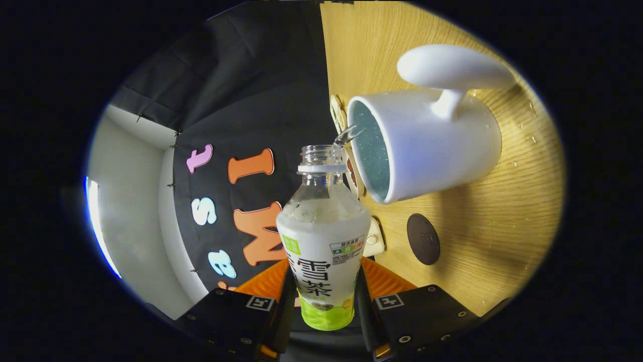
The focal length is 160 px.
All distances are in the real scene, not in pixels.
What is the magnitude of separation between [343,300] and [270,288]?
62 mm

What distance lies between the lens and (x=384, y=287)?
83 millimetres

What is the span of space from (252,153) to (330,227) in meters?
0.902

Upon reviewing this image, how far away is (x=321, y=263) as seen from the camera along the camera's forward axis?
87 millimetres

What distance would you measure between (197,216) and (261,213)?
54.2 centimetres

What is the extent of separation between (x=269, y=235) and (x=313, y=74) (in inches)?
46.83

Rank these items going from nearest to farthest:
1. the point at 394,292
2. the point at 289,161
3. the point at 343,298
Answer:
the point at 394,292 < the point at 343,298 < the point at 289,161

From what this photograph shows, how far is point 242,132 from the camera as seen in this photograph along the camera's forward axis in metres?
0.885

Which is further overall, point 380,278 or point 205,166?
point 205,166

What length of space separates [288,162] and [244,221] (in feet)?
1.391

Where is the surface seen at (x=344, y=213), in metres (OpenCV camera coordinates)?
(0.010, 0.016, 0.088)

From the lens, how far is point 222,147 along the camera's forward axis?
2.920ft

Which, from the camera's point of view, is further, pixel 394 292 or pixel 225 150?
pixel 225 150

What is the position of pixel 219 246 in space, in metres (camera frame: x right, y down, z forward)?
(-0.638, 0.405, 0.784)

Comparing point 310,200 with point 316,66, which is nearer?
point 310,200

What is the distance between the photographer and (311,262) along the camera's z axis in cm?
8.7

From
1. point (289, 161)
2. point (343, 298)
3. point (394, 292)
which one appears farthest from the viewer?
point (289, 161)

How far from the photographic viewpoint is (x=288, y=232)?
0.280 ft

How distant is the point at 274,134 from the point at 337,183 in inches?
34.61

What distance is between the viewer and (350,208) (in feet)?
0.299

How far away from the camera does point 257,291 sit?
78 millimetres

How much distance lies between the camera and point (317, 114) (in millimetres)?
850

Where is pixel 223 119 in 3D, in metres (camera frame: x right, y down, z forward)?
(-0.739, -0.567, 0.931)
